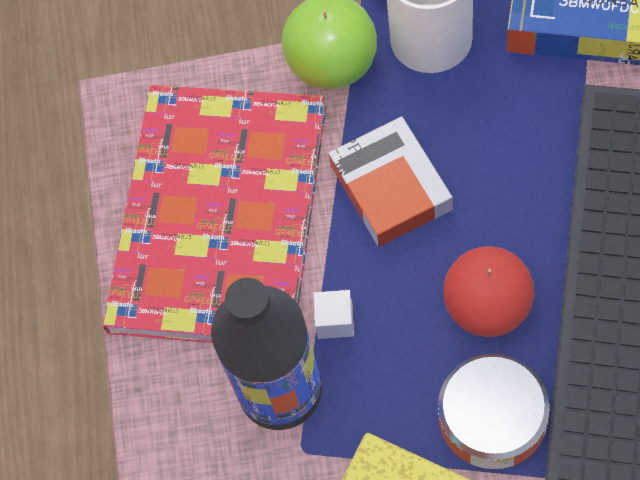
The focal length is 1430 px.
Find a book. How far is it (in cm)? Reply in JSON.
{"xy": [213, 206], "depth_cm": 120.6}
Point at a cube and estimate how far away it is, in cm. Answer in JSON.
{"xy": [333, 314], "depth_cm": 114.4}
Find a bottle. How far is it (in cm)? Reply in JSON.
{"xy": [267, 354], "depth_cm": 100.5}
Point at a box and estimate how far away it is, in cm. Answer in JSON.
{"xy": [390, 181], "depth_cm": 119.2}
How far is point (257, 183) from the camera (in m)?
1.212
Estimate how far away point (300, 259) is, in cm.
117.9
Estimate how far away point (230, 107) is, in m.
1.245
